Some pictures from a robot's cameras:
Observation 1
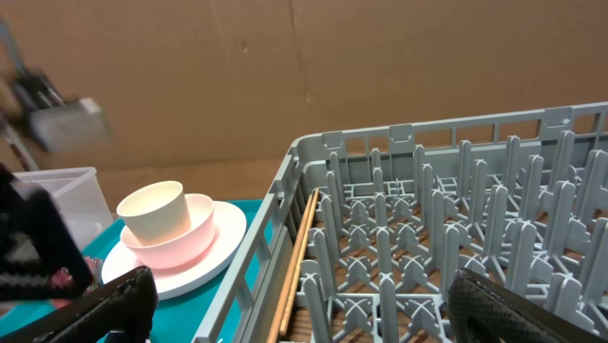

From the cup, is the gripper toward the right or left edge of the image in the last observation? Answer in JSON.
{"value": "right"}

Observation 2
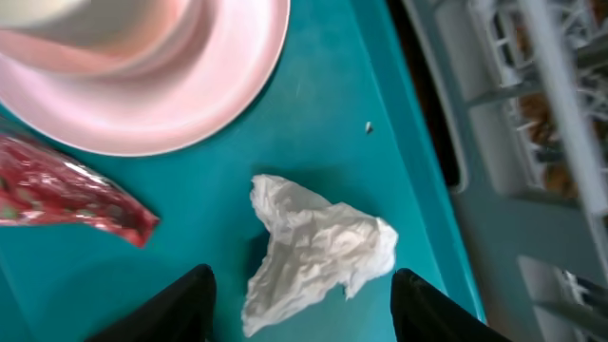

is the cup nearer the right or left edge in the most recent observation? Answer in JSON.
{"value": "left"}

